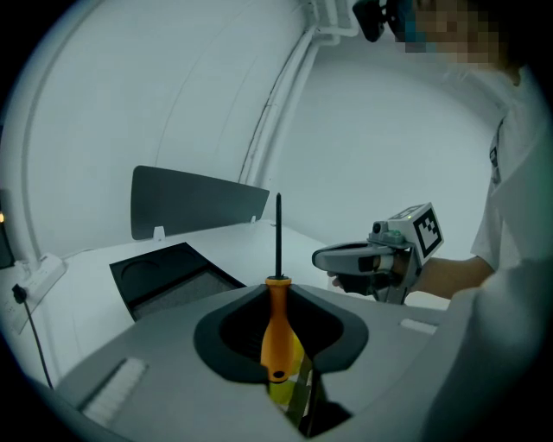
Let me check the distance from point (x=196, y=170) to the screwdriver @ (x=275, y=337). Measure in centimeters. 66.5 cm.
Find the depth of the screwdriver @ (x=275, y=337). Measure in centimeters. 9.4 cm.
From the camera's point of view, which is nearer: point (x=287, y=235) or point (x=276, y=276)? Point (x=276, y=276).
